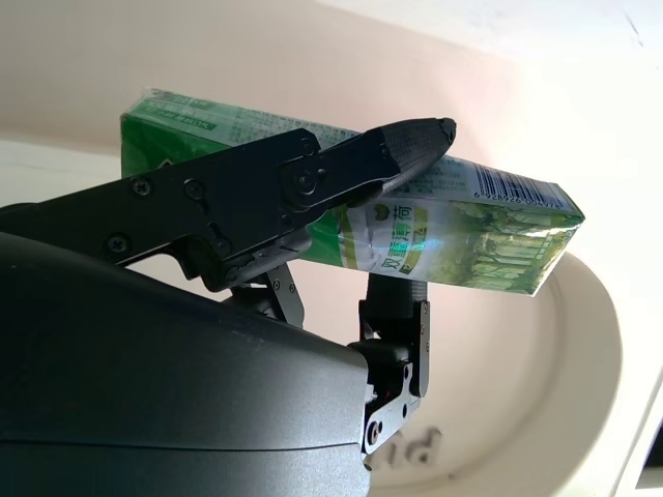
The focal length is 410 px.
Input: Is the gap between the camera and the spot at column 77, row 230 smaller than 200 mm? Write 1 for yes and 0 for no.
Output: 1
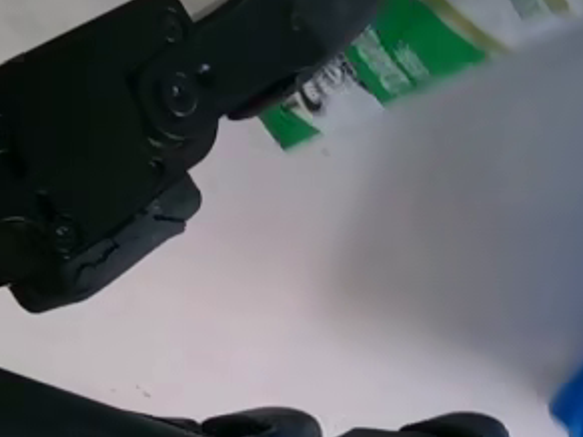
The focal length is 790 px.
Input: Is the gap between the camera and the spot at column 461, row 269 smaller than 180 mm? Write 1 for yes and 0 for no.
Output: 0
